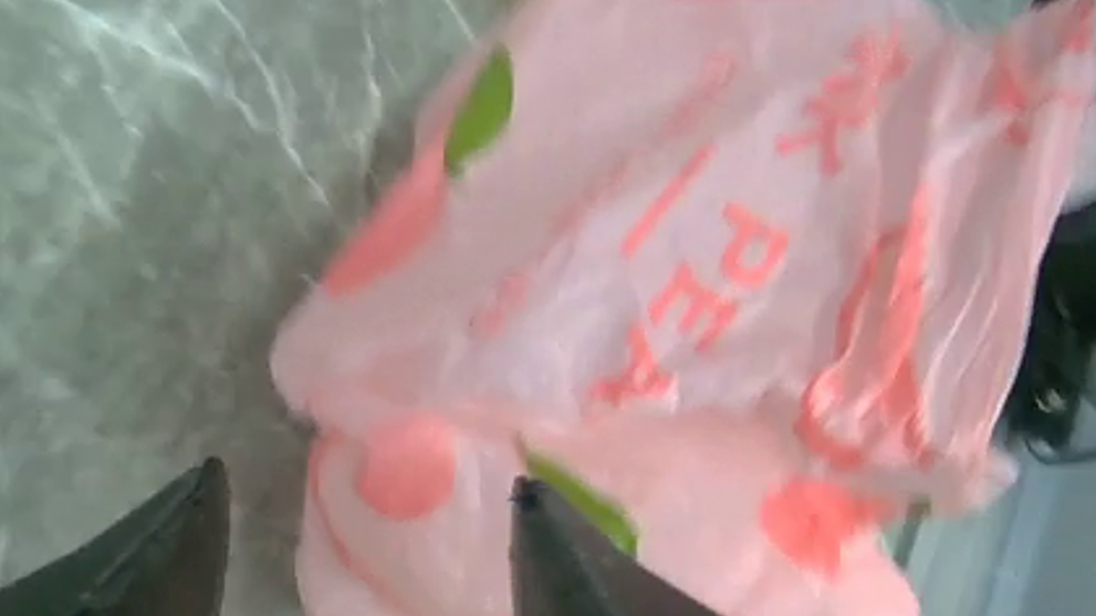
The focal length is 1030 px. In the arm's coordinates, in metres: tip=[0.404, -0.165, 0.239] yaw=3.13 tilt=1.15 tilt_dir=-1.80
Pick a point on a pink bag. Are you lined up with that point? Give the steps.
Pink bag: at (692, 270)
Spot straight below the gripper: (105, 549)
Error right in the picture ≈ 0.100 m
Error up in the picture ≈ 0.063 m
Picture right, in the arm's axes = (cos(yaw), sin(yaw)) = (cos(3.13), sin(3.13)) = (-1.000, 0.012)
Picture up, in the arm's axes = (-sin(yaw), cos(yaw)) = (-0.012, -1.000)
Move = error right × picture right + error up × picture up = 0.100 × (-1.000, 0.012) + 0.063 × (-0.012, -1.000) = (-0.101, -0.062) m
New position = tip + move = (0.404, -0.165) + (-0.101, -0.062) = (0.303, -0.227) m
Length of the move = √((-0.101)² + (-0.062)²) = 0.119 m
Lined up (within 0.02 m)? 0.119 ≥ 0.02, so no
